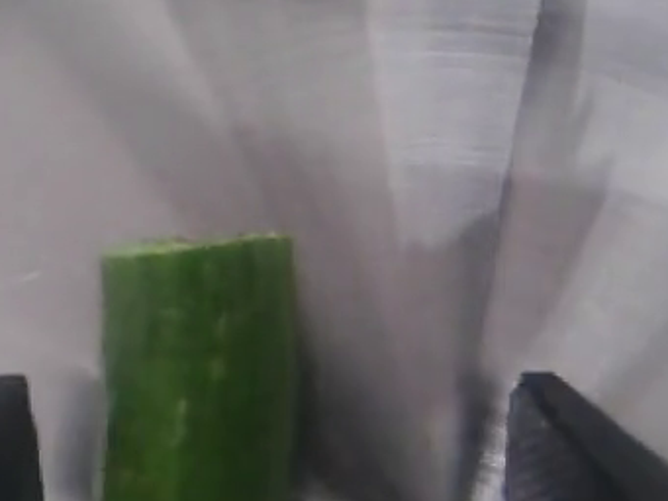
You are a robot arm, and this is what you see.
measured distance the point at (x=63, y=421) to the point at (x=151, y=212) (millimetres): 33
range to the point at (x=610, y=455) (millimetres): 97
sensor-to-point at (x=63, y=421) distance (millimetres): 138
the point at (x=310, y=327) distance to camera (millimetres): 138
the point at (x=200, y=200) range from camera (millimetres): 140
sensor-to-point at (x=527, y=398) distance (millimetres): 111
